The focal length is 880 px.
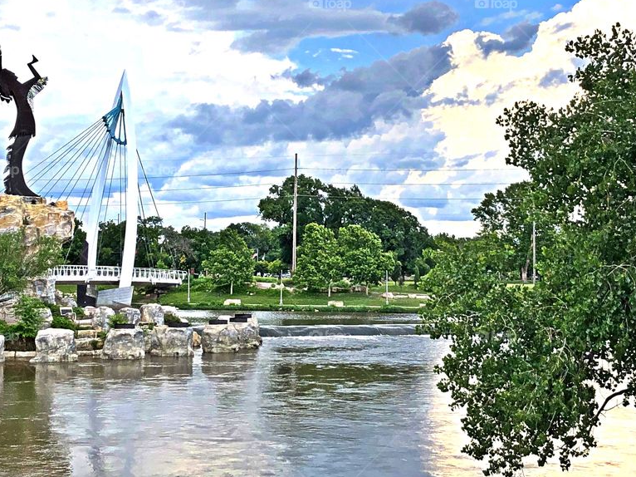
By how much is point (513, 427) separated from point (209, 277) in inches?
2770

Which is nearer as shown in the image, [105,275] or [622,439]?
[622,439]

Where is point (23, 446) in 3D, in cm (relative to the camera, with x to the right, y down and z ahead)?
(-545, 385, 1635)

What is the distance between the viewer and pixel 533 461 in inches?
618

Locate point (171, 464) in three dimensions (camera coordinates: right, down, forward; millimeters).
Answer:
(-2511, 3861, 15154)

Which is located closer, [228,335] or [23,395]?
[23,395]

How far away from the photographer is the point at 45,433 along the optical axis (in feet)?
57.9

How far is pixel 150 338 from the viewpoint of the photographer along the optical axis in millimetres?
32676

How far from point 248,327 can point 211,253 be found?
42298 mm

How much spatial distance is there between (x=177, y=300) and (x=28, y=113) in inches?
1169

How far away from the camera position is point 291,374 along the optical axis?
28.0m

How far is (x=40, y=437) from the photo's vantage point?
1720cm

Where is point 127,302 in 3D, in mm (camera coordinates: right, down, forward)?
(-10896, 3678, 50375)

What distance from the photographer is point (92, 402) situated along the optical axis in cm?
2145

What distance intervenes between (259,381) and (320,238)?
50947 mm

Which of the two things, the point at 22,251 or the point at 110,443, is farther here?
the point at 22,251

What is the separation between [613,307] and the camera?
8599 millimetres

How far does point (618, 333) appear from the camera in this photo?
28.9 ft

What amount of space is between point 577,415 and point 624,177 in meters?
2.48

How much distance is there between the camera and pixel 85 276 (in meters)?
51.6

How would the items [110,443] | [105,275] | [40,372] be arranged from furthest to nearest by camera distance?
[105,275] → [40,372] → [110,443]

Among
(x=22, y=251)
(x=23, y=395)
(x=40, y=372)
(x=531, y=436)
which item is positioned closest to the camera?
(x=531, y=436)

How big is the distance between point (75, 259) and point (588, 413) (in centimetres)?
7472
